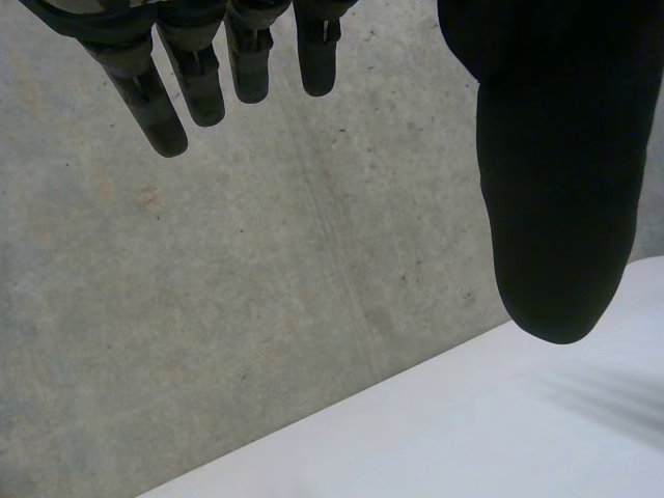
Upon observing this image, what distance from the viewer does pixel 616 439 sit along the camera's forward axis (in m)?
0.393

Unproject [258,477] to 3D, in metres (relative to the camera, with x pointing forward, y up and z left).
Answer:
(0.532, -0.297, 0.098)

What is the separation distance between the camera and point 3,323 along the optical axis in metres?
0.547

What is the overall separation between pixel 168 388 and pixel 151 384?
2.4 cm

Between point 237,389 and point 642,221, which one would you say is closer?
point 237,389

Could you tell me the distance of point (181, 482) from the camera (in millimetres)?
582

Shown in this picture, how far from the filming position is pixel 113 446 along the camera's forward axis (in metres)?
0.582

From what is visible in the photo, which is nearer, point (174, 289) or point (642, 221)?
point (174, 289)

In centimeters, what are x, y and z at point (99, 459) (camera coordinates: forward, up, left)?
(57.7, -29.6, 33.4)

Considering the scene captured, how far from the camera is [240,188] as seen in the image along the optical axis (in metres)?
0.636

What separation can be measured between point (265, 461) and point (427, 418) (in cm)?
23.4

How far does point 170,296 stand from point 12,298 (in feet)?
0.664

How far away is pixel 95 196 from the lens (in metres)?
0.580

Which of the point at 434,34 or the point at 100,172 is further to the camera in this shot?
the point at 434,34

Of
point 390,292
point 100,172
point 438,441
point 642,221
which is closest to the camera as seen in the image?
point 438,441

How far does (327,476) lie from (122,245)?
422 millimetres

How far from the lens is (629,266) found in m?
0.853

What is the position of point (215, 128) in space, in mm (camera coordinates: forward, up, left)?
(627, 192, 182)

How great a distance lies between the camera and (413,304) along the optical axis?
28.19 inches

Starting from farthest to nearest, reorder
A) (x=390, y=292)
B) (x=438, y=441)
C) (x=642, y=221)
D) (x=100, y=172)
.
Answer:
(x=642, y=221) → (x=390, y=292) → (x=100, y=172) → (x=438, y=441)

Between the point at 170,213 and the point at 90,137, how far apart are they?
0.499 ft

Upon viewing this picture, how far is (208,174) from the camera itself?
62.3 centimetres

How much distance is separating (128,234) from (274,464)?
385 millimetres
